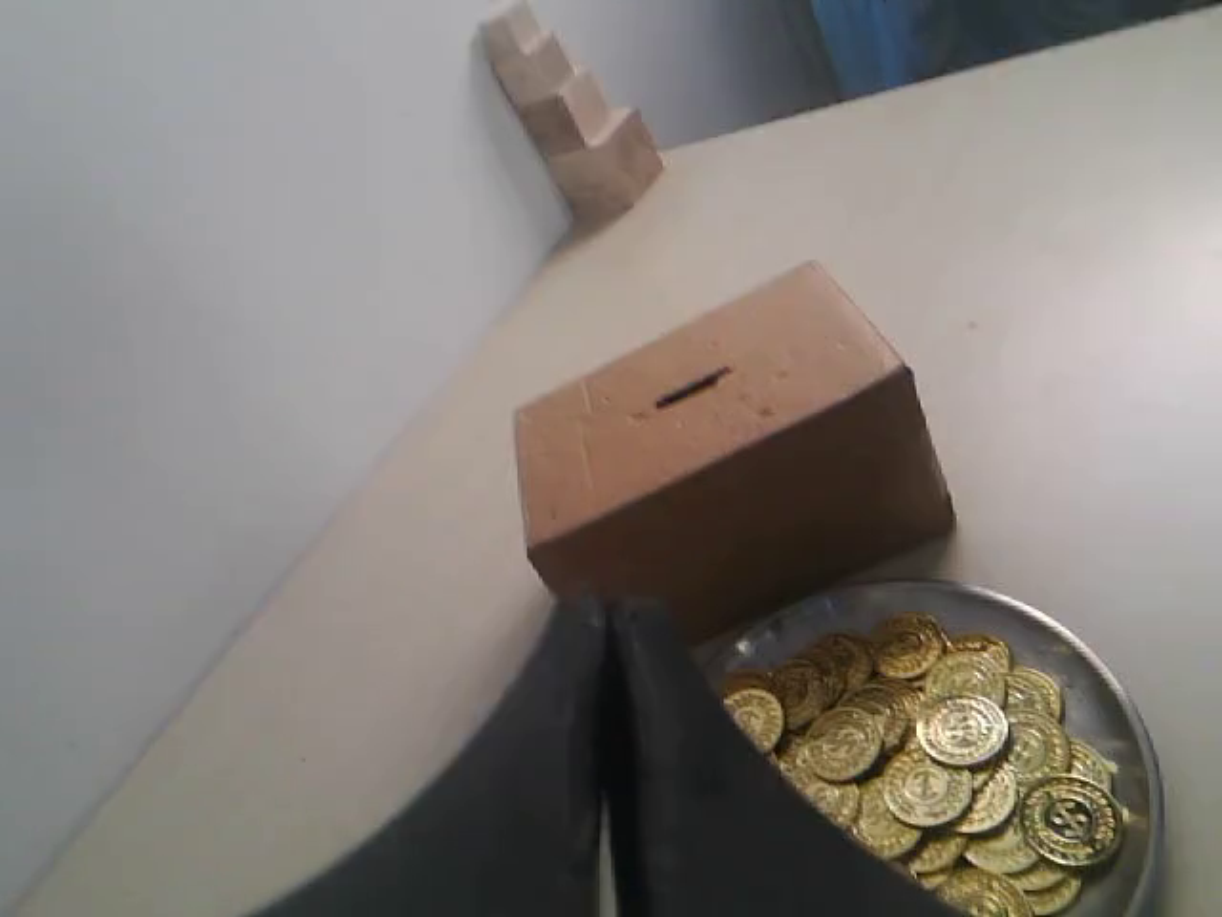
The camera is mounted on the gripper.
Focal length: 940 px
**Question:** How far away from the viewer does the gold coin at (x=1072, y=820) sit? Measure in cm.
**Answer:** I'd say 33.6 cm.

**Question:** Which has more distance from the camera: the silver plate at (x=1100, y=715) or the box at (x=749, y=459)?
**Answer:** It would be the box.

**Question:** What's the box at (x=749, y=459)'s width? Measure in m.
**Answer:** About 0.191 m.

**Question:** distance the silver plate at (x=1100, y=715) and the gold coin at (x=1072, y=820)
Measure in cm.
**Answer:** Looks like 4.4 cm.

